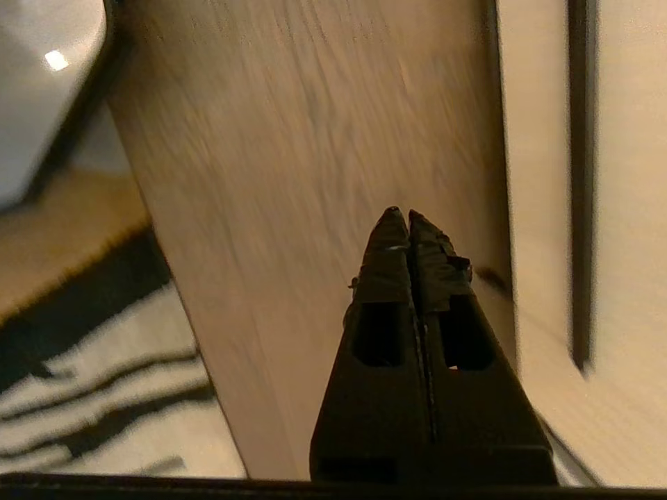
### is the spot at column 334, row 230 nearer to camera compared to the spot at column 64, row 58
(a) Yes
(b) No
b

### Please identify which of the spot at column 644, row 204 and the spot at column 114, row 407 is nearest the camera.
(a) the spot at column 114, row 407
(b) the spot at column 644, row 204
b

### Which is closer: the spot at column 553, row 377, the spot at column 185, row 298?
(a) the spot at column 185, row 298
(b) the spot at column 553, row 377
b

### Range to the spot at column 335, row 96?
(a) 308 millimeters
(b) 161 millimeters
(c) 1119 millimeters
(d) 587 millimeters
d

### Could you work out the distance between the spot at column 644, row 204 and the spot at column 114, row 407?
(a) 682 millimeters
(b) 361 millimeters
a

### The spot at column 64, row 58 and the spot at column 334, row 230: distance?
(a) 745 millimeters
(b) 377 millimeters
b

